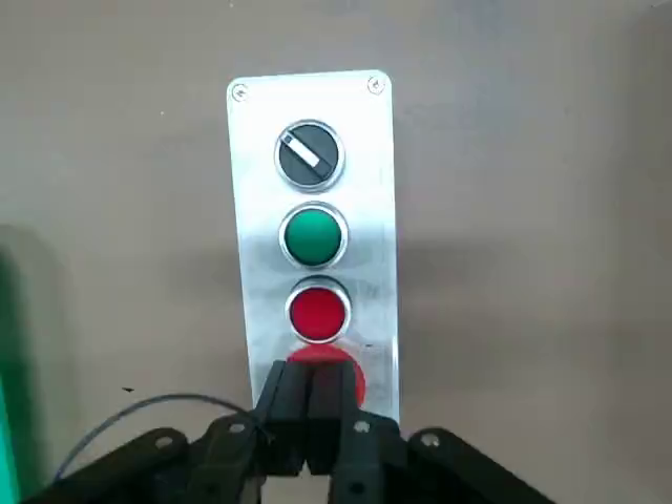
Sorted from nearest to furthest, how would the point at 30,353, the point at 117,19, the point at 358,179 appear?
the point at 358,179 < the point at 117,19 < the point at 30,353

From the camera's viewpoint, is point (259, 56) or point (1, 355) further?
point (1, 355)

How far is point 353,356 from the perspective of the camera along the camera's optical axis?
0.609ft

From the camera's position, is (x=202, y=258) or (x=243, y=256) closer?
(x=243, y=256)

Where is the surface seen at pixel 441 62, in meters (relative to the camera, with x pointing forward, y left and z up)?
(0.230, -0.058, 0.110)

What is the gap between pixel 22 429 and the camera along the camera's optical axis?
10.92 inches

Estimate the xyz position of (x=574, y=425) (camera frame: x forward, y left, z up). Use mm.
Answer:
(262, -153, -110)

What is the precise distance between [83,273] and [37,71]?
0.123m

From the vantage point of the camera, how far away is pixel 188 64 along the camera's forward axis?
0.235 m

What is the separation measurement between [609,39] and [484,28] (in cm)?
7.0

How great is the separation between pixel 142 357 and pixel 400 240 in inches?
7.25

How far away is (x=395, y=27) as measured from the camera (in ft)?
0.746

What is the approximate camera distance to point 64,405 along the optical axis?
27.3 cm

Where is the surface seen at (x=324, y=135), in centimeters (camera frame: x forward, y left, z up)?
(16.3, 0.6, 4.9)

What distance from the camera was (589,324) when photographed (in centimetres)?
25.1

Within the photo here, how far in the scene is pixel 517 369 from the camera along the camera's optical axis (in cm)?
25.7

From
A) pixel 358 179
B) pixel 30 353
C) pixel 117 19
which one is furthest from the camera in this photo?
pixel 30 353

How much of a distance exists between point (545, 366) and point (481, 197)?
116 millimetres

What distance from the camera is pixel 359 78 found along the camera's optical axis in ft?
0.549

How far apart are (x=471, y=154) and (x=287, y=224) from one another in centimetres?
12.8

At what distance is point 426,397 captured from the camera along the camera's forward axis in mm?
262

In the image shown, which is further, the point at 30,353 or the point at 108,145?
the point at 30,353

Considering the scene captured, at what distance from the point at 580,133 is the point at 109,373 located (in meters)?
0.330
